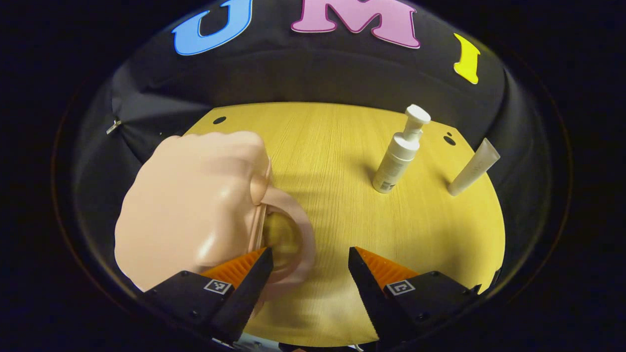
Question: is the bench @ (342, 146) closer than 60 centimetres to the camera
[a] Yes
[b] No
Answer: [a] Yes

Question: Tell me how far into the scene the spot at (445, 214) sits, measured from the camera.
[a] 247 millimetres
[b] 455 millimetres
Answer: [a] 247 millimetres

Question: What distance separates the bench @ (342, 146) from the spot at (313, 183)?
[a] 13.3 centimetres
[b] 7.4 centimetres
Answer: [a] 13.3 centimetres

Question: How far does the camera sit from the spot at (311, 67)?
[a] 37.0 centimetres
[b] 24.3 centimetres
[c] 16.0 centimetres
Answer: [a] 37.0 centimetres

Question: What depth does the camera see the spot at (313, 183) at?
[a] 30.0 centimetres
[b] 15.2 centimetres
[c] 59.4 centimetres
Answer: [a] 30.0 centimetres

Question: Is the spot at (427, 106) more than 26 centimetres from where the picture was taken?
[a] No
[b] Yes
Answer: [b] Yes

